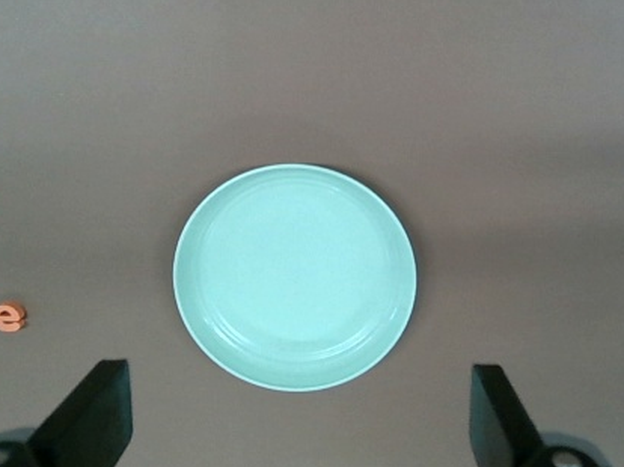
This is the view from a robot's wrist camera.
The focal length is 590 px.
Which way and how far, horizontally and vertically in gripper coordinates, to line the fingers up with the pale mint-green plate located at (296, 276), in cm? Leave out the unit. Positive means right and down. -2.7, 7.3
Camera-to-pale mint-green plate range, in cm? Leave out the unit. 49.5
